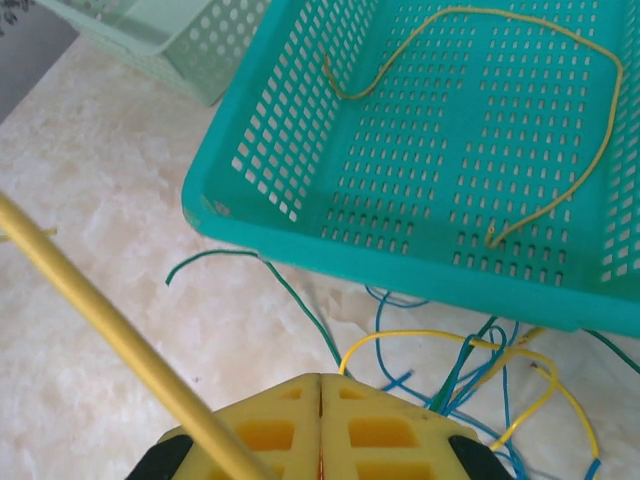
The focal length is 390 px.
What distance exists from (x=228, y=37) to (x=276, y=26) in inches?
5.15

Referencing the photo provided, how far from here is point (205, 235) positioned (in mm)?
206

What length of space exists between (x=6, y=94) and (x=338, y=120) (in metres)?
0.498

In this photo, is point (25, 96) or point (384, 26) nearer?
point (384, 26)

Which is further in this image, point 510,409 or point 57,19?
point 57,19

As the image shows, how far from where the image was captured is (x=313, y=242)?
0.185 m

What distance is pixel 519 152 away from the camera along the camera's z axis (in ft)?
0.942

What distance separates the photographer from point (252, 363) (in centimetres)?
28.0

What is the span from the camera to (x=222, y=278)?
1.031 ft

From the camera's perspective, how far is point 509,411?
8.96 inches

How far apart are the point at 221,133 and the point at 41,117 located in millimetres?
378

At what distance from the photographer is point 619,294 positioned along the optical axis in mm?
200

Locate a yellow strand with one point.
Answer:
[101,311]

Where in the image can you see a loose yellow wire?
(612, 110)

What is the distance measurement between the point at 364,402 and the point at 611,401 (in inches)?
8.55

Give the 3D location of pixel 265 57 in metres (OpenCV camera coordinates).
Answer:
(-0.035, -0.120, 0.251)

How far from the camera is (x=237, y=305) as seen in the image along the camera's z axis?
302 millimetres

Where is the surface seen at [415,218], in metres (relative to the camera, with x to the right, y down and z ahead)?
(0.069, -0.019, 0.287)

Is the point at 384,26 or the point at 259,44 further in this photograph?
the point at 384,26
